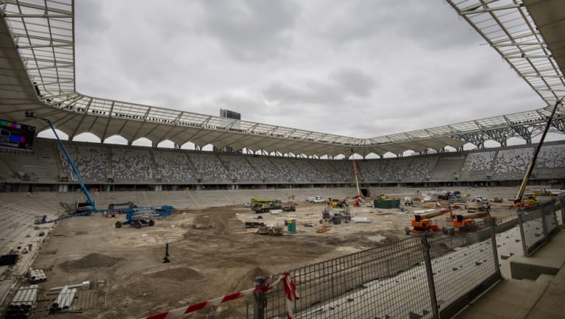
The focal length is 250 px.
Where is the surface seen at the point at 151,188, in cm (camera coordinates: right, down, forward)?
(-2119, 475, 3972)

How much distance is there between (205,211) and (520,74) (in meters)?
35.1

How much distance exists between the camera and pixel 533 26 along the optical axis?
14.0m

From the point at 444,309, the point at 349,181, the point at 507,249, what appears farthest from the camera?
the point at 349,181

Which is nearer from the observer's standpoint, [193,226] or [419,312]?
[419,312]

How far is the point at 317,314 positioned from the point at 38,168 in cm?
4281

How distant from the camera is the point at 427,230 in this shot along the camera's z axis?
1512cm

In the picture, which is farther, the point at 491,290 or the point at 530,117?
the point at 530,117

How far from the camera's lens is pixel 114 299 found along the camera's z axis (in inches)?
298

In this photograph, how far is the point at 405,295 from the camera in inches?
188

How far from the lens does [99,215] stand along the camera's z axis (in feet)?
90.3

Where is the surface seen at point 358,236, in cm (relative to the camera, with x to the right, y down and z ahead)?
(490, 497, 1585)

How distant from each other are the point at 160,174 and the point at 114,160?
277 inches

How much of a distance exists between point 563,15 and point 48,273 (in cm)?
2353

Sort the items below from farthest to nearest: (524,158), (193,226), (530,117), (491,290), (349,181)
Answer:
(349,181)
(524,158)
(530,117)
(193,226)
(491,290)

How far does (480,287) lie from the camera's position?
461 cm

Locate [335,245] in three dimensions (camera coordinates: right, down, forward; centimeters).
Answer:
(296, 485, 1388)

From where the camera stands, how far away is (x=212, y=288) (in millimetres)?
8398

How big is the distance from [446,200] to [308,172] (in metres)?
29.8

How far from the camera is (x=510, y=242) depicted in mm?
8891

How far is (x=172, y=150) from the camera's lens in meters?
46.5

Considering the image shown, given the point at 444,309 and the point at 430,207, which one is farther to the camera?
the point at 430,207

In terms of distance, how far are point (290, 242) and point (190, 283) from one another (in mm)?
7364
